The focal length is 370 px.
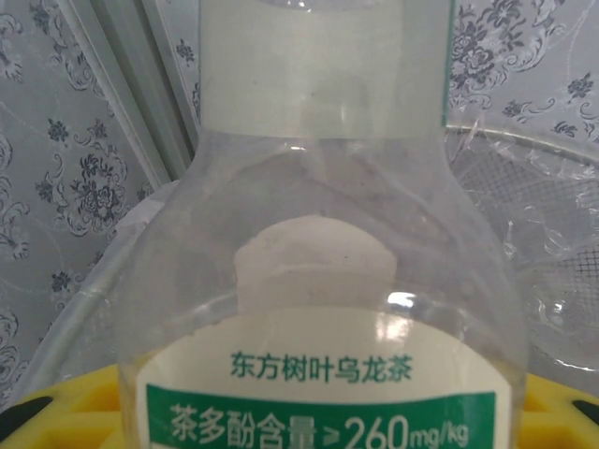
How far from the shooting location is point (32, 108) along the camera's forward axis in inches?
7.07

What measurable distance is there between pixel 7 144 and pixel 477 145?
0.22 metres

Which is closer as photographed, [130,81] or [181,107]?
[130,81]

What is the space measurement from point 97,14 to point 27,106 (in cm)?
6.1

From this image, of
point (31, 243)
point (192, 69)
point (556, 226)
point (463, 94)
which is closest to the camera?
point (556, 226)

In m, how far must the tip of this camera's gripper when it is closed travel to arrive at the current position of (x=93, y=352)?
0.07

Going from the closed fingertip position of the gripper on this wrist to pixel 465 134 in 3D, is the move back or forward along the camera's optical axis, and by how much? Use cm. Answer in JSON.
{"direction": "forward", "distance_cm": 7.9}

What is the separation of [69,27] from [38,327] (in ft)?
0.54

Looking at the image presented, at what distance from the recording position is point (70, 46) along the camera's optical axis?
194 mm

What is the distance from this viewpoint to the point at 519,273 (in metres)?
0.19

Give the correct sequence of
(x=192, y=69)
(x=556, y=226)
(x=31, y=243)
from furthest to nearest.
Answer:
(x=192, y=69), (x=31, y=243), (x=556, y=226)

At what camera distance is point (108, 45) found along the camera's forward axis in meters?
0.20

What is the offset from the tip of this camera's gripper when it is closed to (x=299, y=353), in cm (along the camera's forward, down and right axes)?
(-4.1, -1.7, -0.2)

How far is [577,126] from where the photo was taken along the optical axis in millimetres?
213

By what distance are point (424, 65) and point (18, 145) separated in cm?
21.3

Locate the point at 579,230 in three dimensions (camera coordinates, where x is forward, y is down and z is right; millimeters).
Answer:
(166, 3, 126)

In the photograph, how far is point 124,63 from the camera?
0.21 meters

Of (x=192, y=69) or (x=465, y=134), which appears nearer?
(x=465, y=134)

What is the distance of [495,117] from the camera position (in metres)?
0.22

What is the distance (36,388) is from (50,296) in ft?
0.41

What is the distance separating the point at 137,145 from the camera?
25.9cm

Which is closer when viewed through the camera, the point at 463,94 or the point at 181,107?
the point at 463,94

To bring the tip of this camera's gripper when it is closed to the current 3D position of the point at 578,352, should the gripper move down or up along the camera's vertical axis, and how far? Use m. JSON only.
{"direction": "down", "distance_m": 0.023}

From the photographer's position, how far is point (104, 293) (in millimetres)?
126

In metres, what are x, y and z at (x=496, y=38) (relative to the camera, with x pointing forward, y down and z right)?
(0.187, -0.096, 0.099)

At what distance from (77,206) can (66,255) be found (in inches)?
1.18

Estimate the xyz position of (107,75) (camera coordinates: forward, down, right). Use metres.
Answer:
(0.215, -0.089, -0.116)
